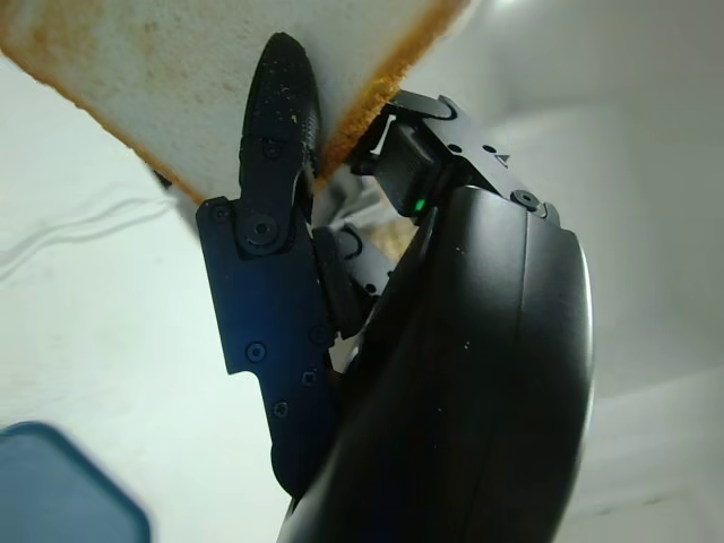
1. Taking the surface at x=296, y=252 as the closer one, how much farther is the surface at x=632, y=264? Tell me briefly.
287.1cm more distance.
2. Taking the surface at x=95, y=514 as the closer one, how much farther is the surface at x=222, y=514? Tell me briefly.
11.0cm more distance.
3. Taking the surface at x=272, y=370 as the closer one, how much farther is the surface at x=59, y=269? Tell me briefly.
25.2cm more distance.
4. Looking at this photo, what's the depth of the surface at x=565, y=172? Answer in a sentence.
The surface at x=565, y=172 sits about 300.5cm away.
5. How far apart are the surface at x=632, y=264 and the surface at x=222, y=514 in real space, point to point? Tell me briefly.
Just about 368.1cm.
